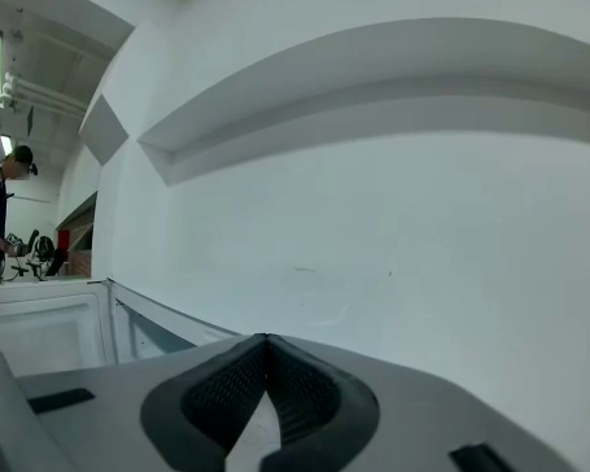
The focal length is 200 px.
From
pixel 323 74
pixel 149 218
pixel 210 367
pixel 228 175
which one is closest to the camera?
pixel 210 367

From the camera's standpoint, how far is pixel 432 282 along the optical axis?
1.062 feet

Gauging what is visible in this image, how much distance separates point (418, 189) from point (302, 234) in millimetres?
252

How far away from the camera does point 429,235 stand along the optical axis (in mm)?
333

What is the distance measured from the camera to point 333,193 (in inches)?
16.29

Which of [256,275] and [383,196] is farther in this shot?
[256,275]

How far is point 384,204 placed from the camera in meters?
0.371

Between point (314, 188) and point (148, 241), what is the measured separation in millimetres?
617

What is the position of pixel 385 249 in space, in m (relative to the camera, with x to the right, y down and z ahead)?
(0.174, 0.026, 0.363)

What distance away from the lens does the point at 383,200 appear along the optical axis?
373 mm

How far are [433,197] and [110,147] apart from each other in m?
1.095

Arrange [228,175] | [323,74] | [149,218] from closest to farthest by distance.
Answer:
[323,74], [228,175], [149,218]

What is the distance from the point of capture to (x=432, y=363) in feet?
0.989

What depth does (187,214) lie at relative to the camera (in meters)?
0.604

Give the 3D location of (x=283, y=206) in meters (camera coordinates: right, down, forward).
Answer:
(-0.027, -0.069, 0.459)

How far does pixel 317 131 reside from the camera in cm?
44.0

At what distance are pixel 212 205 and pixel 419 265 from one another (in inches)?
21.69

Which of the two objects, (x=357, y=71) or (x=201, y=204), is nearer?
(x=357, y=71)

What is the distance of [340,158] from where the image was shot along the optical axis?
414 mm

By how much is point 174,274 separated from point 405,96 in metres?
0.849

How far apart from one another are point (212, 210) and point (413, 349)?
1.994 feet

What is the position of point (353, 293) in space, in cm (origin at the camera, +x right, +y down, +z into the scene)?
(11.8, 11.4, 37.9)

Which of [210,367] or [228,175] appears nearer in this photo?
[210,367]
